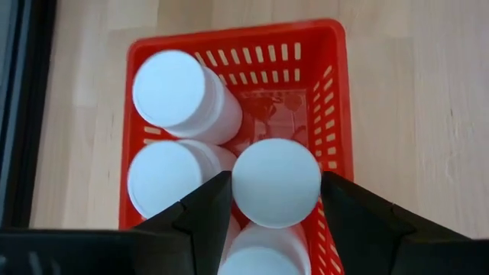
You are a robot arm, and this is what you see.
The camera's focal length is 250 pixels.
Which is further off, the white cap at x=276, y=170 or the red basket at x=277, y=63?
the red basket
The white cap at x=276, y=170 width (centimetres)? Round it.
3 centimetres
